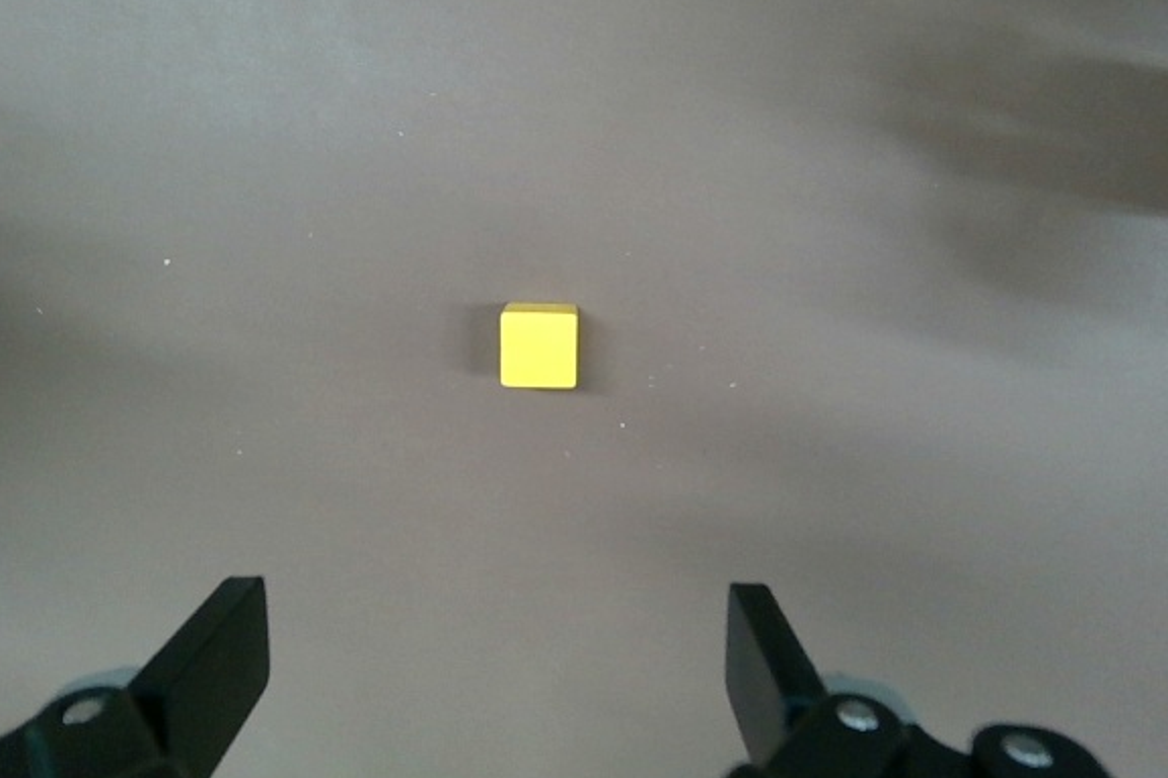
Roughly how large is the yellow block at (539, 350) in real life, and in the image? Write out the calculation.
Real size: about 5.6 cm
Edges: (539, 304), (539, 387)
Size in the image = 387 - 304 = 83 px
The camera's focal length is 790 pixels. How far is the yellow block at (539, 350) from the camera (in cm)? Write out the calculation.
Distance = focal length * real size / size in the image = 790 * 5.6 / 83 = 53.3 cm
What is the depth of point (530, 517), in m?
0.583
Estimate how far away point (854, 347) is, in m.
0.557
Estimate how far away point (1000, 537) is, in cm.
57.8
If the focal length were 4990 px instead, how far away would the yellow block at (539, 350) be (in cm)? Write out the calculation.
Distance = focal length * real size / size in the image = 4990 * 5.6 / 83 = 336.7 cm
